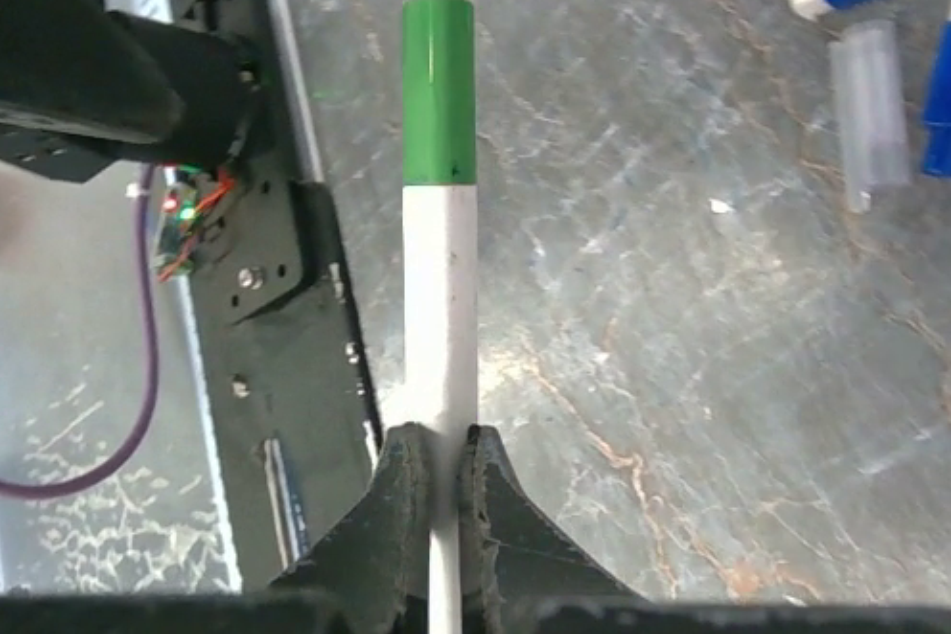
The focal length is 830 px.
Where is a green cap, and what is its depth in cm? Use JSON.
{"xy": [438, 16], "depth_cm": 13.4}
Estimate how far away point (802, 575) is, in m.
0.22
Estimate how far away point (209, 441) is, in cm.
42.2
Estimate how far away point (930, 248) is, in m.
0.20
